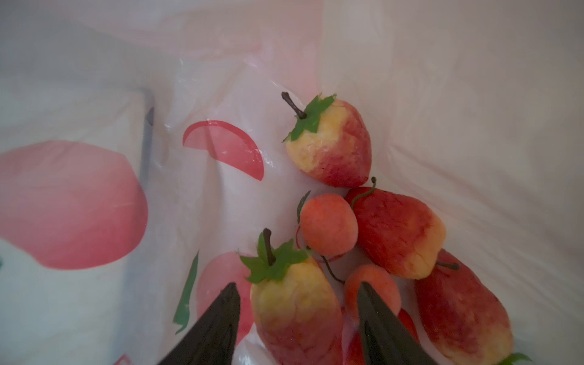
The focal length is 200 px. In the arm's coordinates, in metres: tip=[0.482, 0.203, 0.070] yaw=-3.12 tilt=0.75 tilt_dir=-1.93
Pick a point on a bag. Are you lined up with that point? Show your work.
Bag: pixel (443, 95)
Spot straight below the gripper: (294, 291)
Offset right in the picture ≈ 0.199 m
Offset up in the picture ≈ 0.168 m
Picture right, in the arm's axes = (cos(yaw), sin(yaw)) = (cos(-3.12), sin(-3.12)) = (-1.000, -0.022)
Picture up, in the arm's axes = (-sin(yaw), cos(yaw)) = (0.022, -1.000)
Move = offset right × picture right + offset up × picture up = 0.199 × (-1.000, -0.022) + 0.168 × (0.022, -1.000) = (-0.195, -0.172) m
Target = tip + move = (0.482, 0.203) + (-0.195, -0.172) = (0.287, 0.031) m
Distance to move = √((-0.195)² + (-0.172)²) = 0.260 m
Lined up (within 0.02 m)? 0.260 ≥ 0.02, so no
